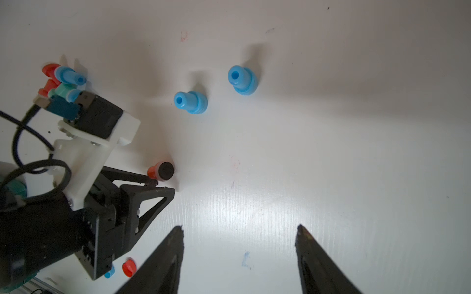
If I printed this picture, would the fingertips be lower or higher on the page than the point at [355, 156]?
Lower
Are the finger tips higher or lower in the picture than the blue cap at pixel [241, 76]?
Lower
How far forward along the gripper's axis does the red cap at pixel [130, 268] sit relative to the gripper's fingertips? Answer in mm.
108mm
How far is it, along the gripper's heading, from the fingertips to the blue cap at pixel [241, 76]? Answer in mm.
102mm
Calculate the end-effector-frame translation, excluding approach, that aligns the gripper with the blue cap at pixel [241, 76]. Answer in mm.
Right: 0mm, up: 72mm
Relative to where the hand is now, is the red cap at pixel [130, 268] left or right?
Left
